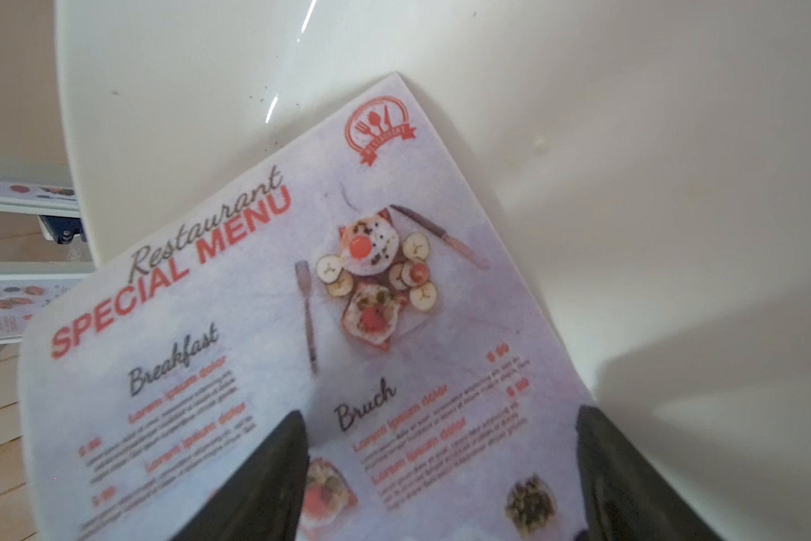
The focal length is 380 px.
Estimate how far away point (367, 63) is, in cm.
12.6
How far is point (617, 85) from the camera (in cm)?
8.3
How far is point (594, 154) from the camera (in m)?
0.09
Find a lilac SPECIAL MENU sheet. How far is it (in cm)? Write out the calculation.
Pixel: (174, 356)
Edges: (33, 316), (543, 316)
Apparent size = 543 − 33 = 510 px
Actual size ≈ 15.3 cm
Depth = focal length × actual size ÷ apparent size = 380 × 15.3 ÷ 510 = 11.4 cm
